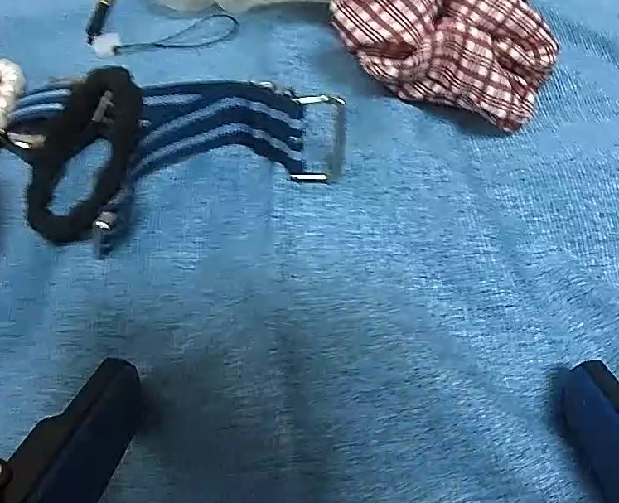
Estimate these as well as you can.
far object the spot at column 571, row 331 vs the spot at column 377, row 145 - The spot at column 377, row 145.
closer one (the spot at column 194, row 140, the spot at column 576, row 347) - The spot at column 576, row 347.
depth of the spot at column 20, row 333 - 12.4 cm.
the spot at column 561, row 159-the spot at column 207, row 332 closer to camera - The spot at column 207, row 332.
